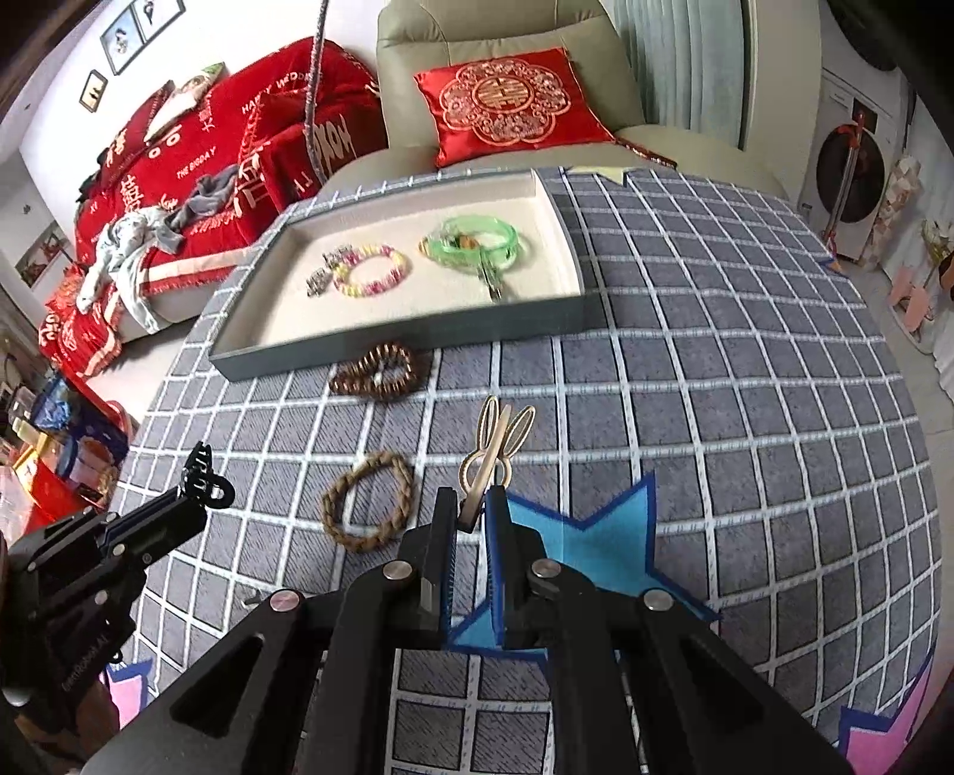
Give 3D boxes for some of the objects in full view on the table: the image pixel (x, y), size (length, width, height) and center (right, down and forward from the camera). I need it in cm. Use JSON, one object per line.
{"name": "brown braided hair tie", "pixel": [356, 378], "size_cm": [5.8, 3.3, 1.7], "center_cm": [-6.7, -0.7, 23.0]}

